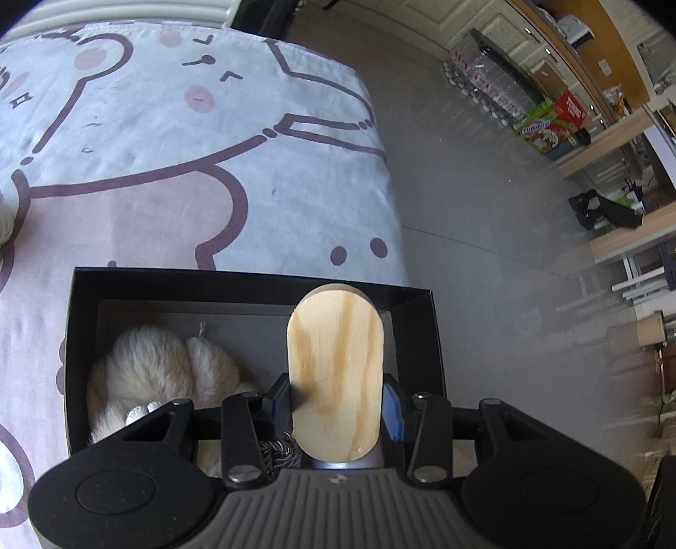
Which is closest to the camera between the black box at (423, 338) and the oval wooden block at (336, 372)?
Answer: the oval wooden block
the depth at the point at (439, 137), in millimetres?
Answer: 734mm
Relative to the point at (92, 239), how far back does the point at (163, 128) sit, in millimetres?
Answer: 44mm
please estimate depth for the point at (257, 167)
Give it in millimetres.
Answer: 239mm
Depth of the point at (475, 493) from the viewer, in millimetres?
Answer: 51mm
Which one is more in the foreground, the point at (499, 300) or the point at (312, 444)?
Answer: the point at (312, 444)
